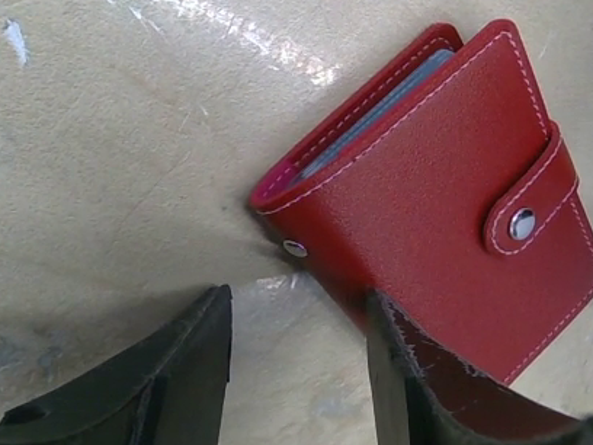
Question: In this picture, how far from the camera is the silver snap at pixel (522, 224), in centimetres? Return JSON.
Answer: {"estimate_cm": 15.4}

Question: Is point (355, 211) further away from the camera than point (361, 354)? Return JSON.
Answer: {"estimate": false}

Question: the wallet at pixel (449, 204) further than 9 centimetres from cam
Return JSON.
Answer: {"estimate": true}

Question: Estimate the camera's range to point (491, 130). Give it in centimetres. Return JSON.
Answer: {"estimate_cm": 14.5}

